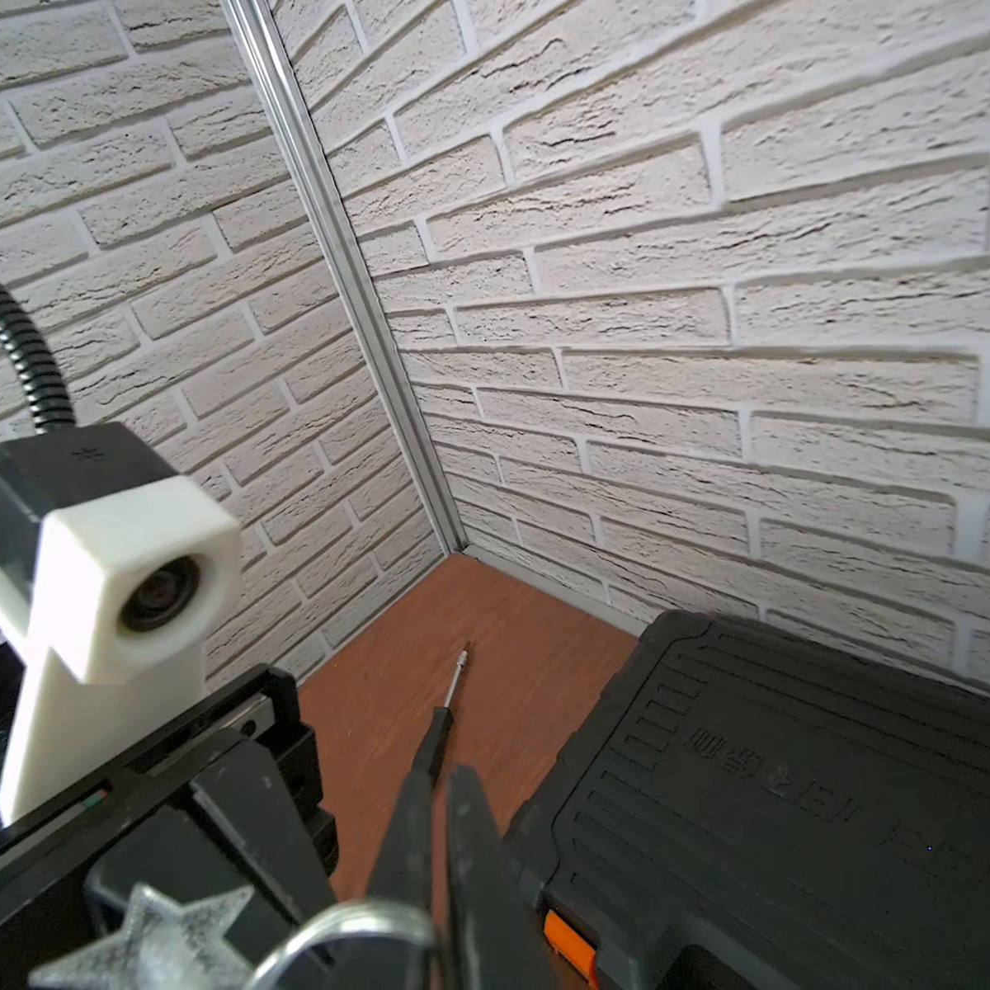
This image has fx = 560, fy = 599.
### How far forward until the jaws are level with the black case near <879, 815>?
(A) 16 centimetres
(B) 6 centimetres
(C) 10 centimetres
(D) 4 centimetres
(A)

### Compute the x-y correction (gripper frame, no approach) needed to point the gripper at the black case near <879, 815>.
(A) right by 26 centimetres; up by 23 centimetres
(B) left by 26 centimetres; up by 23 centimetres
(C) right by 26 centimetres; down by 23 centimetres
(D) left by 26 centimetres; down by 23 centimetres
(C)

